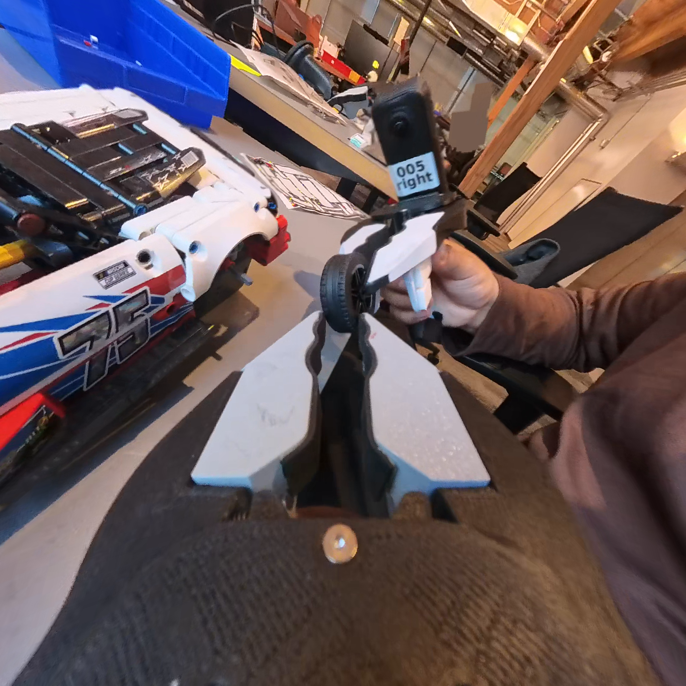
does the camera sit more than 2 m from the spot at (592, 112)
=> yep
Looking at this photo, what's the depth of the spot at (273, 222), in m?
=> 0.164
Which of the spot at (668, 55) and the spot at (160, 51) is at the front, depth-wise?
=> spot at (160, 51)
